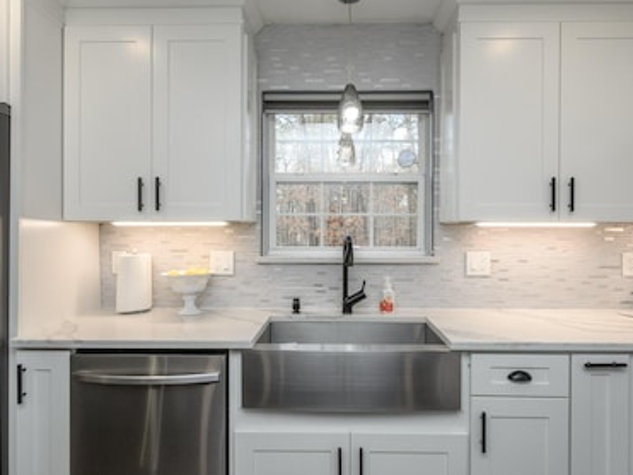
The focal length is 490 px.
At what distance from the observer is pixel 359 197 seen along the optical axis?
2696 mm

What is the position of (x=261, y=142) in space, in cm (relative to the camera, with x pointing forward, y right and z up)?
(266, -29, 51)

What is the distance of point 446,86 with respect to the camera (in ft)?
8.01

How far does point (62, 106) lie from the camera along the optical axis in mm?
2268

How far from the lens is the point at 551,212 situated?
218 centimetres

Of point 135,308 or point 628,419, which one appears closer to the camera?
point 628,419

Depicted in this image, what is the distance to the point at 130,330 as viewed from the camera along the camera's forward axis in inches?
80.8

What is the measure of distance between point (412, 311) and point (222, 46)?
1.58 m

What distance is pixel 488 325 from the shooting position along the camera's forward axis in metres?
2.11

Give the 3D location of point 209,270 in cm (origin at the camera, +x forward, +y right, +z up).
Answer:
(254, -55, -17)

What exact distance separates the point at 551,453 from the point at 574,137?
1334mm

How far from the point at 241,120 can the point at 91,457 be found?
1.51 m

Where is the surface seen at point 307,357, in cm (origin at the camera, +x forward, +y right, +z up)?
(187, -3, -46)

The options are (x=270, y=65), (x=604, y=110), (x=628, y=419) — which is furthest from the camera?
(x=270, y=65)

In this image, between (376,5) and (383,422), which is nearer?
(383,422)

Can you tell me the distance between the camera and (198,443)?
1850mm

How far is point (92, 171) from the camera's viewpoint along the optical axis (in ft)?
7.47

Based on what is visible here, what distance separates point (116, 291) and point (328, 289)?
1.06 meters

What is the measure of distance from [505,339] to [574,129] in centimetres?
102

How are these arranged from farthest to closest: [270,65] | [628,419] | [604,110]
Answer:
[270,65] → [604,110] → [628,419]

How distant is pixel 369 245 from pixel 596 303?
1.20m

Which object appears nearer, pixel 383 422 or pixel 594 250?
pixel 383 422

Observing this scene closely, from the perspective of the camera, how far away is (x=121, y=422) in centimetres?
187
